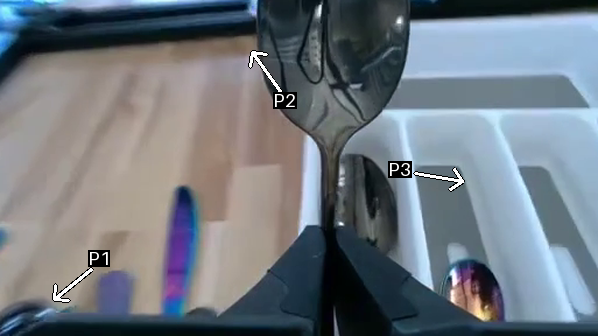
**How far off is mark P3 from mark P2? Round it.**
27 centimetres

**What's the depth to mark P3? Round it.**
27 centimetres

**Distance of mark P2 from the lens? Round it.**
43 centimetres

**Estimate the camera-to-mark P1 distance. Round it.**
23 centimetres

